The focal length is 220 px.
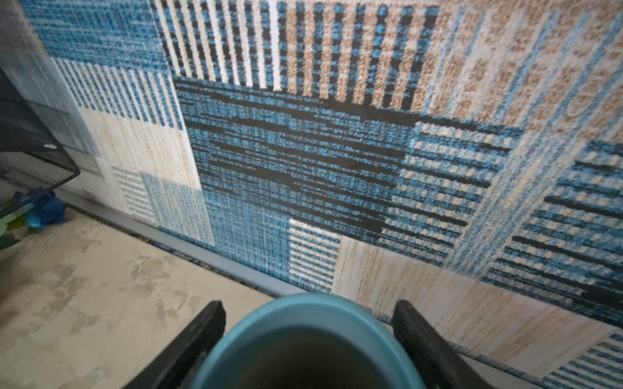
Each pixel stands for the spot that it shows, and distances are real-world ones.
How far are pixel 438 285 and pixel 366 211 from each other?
0.381ft

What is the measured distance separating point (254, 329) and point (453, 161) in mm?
183

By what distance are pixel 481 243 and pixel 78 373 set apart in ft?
1.42

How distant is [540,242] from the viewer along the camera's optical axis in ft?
0.60

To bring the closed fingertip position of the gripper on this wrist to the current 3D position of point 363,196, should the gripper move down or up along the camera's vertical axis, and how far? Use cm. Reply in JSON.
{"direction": "up", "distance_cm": 4.5}

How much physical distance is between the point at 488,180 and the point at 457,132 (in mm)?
47

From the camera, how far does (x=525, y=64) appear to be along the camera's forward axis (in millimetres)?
133

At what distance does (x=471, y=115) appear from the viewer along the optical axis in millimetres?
157

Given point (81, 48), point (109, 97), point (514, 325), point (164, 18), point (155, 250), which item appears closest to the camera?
point (164, 18)

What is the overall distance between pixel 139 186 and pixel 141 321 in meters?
0.20

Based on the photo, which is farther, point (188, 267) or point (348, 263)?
point (188, 267)

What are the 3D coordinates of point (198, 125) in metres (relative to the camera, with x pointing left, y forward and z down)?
(0.130, 0.260, -0.074)

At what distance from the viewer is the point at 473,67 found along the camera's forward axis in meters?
0.14

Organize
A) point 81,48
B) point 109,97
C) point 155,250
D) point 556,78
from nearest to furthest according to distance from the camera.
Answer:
point 556,78 < point 81,48 < point 109,97 < point 155,250

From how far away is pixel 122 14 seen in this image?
0.22 meters

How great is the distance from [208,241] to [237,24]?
12.26 inches

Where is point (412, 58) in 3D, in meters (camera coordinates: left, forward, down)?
(-0.073, 0.152, -0.087)

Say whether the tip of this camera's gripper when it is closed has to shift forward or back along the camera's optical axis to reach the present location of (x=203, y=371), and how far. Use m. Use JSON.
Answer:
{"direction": "back", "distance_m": 0.027}

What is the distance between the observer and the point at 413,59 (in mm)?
153

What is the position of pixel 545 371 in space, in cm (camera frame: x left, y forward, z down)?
(-26.5, 24.3, 18.7)

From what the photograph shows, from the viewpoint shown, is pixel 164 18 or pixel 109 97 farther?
pixel 109 97

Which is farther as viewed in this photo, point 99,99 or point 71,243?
point 71,243

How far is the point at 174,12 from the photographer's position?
0.650 feet

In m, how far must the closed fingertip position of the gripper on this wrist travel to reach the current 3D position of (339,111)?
0.15

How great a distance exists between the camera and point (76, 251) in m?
0.35

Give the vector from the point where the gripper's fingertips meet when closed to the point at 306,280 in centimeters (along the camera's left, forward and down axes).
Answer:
(0.1, 24.1, 7.8)

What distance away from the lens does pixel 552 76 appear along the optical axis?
0.431ft
